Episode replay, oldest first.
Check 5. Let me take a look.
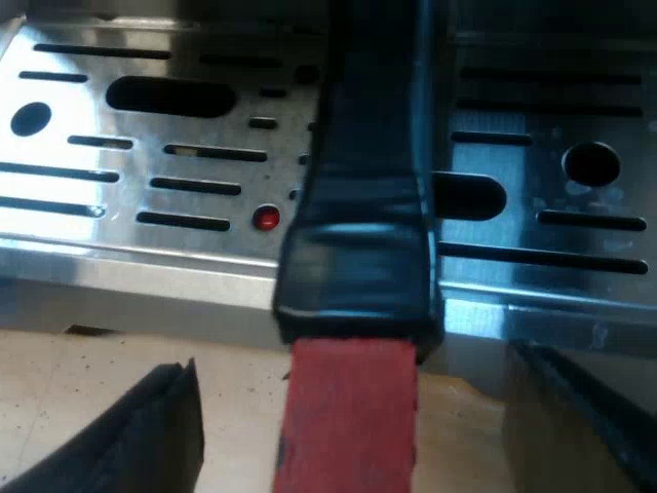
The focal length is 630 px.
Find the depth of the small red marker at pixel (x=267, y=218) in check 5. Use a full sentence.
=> The depth at the small red marker at pixel (x=267, y=218) in check 5 is 22.8cm.
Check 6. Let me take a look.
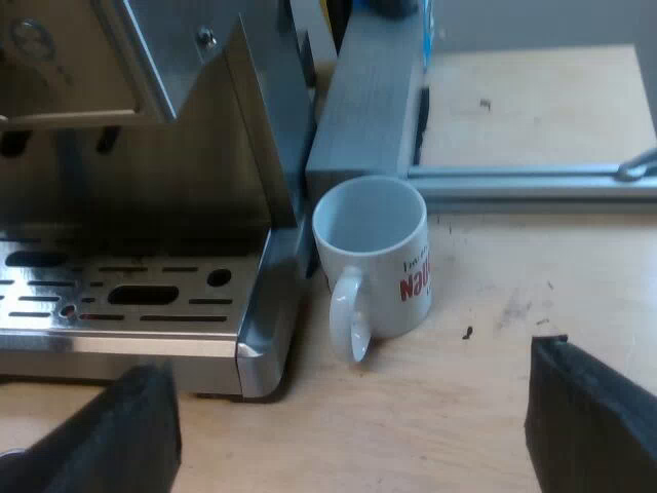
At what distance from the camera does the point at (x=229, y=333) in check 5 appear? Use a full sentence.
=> In camera coordinates, the point at (x=229, y=333) in check 5 has a depth of 23.4cm.
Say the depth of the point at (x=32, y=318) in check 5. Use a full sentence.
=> The distance between the camera and the point at (x=32, y=318) in check 5 comes out to 25.6cm.
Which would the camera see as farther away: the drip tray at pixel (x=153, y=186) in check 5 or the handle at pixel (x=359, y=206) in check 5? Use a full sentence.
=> Of the drip tray at pixel (x=153, y=186) in check 5 and the handle at pixel (x=359, y=206) in check 5, the camera is farther from the drip tray.
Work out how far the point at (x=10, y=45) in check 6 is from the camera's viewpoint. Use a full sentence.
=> The point at (x=10, y=45) in check 6 appears at a camera distance of 31.4cm.
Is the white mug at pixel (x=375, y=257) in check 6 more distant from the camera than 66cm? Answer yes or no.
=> No
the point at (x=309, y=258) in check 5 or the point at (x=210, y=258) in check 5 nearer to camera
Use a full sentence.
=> Of the point at (x=309, y=258) in check 5 and the point at (x=210, y=258) in check 5, nearest the camera position is the point at (x=309, y=258) in check 5.
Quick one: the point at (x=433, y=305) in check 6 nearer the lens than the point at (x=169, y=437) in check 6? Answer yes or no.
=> No
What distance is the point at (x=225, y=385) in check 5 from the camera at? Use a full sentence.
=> Relative to the camera, the point at (x=225, y=385) in check 5 sits at a depth of 25.8cm.
